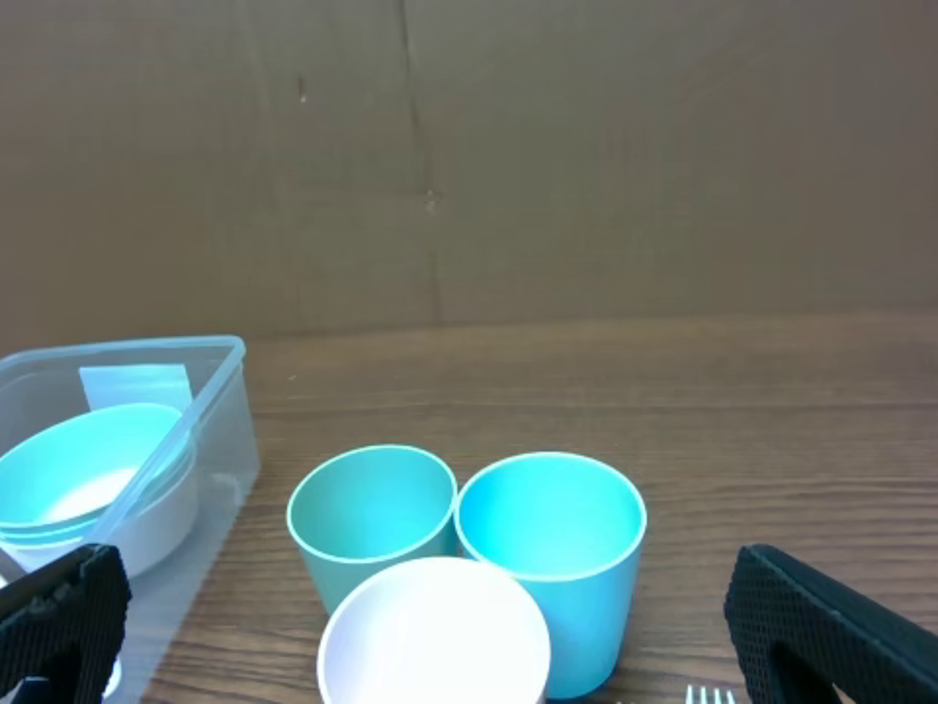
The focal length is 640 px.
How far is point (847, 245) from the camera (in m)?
0.54
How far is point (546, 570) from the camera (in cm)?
30.0
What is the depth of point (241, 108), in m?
0.57
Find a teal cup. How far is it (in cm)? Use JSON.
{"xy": [552, 519], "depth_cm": 29.6}
